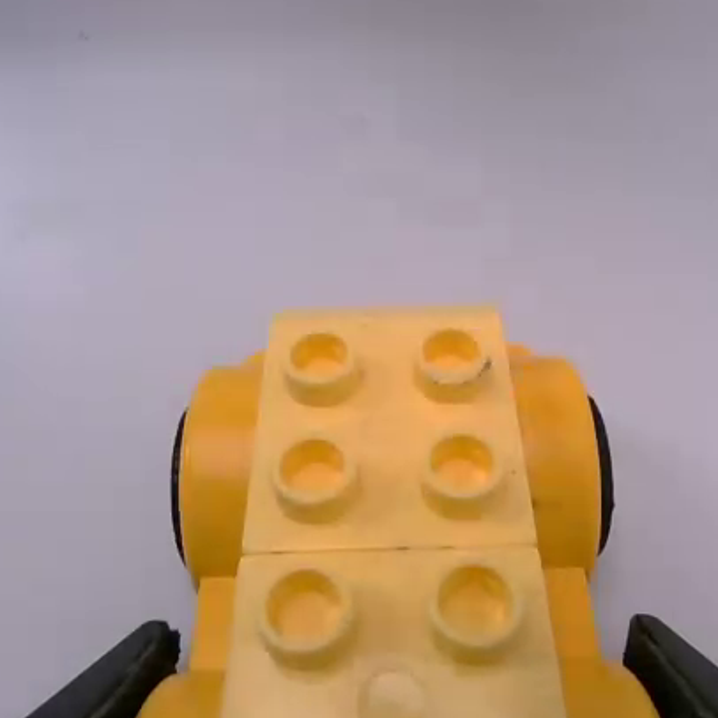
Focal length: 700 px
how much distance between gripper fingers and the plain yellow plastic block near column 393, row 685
31 millimetres.
